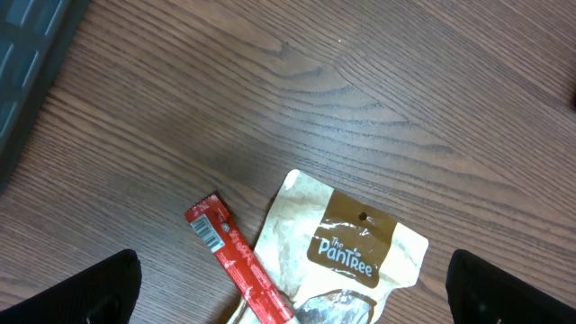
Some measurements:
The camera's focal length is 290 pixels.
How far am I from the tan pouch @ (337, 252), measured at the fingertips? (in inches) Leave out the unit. 6.7
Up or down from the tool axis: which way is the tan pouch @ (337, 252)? down
